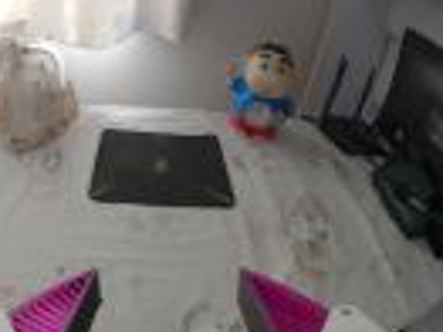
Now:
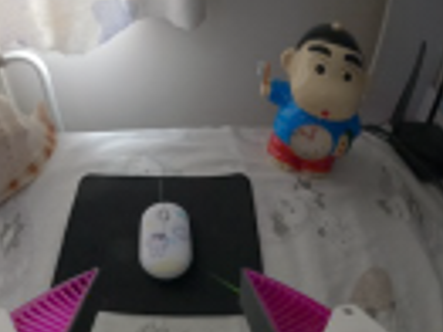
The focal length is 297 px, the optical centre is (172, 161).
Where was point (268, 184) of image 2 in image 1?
[230, 142]
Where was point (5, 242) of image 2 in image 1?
[48, 166]
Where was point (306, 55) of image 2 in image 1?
[256, 59]
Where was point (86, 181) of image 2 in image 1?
[106, 132]
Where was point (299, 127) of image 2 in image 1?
[250, 104]
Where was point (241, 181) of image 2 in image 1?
[212, 139]
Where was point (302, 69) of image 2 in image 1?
[253, 67]
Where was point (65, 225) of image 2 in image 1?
[95, 156]
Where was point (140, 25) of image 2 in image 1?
[138, 37]
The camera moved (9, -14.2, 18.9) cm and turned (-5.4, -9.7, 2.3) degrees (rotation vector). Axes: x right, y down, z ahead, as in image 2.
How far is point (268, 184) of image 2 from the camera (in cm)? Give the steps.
In image 1: (230, 142)
Lens distortion: small
Without the rotation = (230, 142) rotated by (5.4, 9.7, -2.3) degrees = (284, 108)
Disparity in y = 108 − 184 = -76 px
Pixels from centre = 108 − 161 = -53 px
Depth = (focal length × move down − pixels from centre × move ahead) / disparity = (297 × (-14.2) − (-53) × 18.9) / (-76) = (-4217.4 − (-1001.7)) / (-76) = -3215.7 / (-76) = 42.3 cm
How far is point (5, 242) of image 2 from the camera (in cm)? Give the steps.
In image 1: (48, 166)
Lens distortion: too large to triangulate
Depth ≈ 34.6 cm
